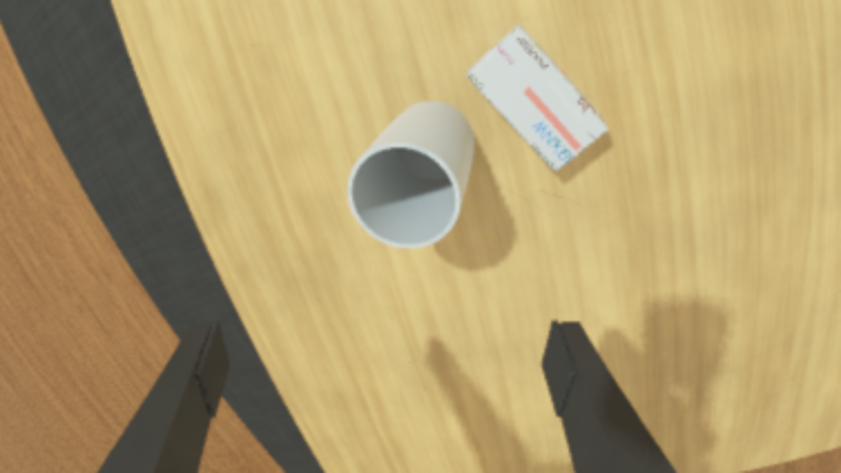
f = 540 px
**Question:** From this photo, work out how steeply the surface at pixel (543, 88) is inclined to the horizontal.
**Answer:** 0°.

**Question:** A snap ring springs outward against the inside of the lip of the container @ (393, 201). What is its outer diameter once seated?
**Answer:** 0.037 m.

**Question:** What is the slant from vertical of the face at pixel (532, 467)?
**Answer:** 90°.

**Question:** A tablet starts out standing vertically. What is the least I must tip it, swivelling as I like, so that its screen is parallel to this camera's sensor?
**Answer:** 59°.

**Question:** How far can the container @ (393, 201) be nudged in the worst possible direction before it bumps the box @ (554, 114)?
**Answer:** 0.016 m.

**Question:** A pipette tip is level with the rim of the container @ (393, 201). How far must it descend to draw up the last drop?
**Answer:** 0.059 m.

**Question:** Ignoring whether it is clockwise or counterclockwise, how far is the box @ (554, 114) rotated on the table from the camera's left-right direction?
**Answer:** 45°.

